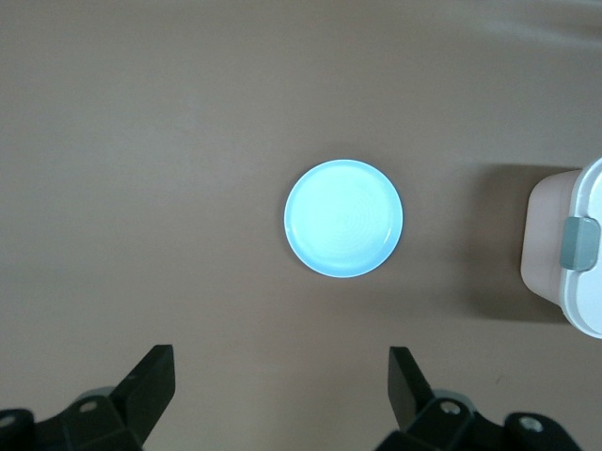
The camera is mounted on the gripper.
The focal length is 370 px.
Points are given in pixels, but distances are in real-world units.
Quick check: how far is the point at (357, 383) from the point at (21, 34)? A rough figure will do.
=> approx 78 cm
What is the direct line distance between the point at (164, 82) and the point at (307, 222)? A rough figure will do.
=> Approximately 32 cm.
does the point at (247, 228) exceed 100 cm in distance from the camera
(Y/N)
=> N
